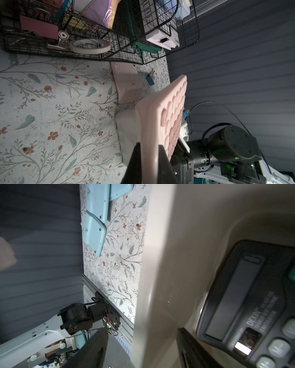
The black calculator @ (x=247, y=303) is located 11 cm from the end effector's fingertips.
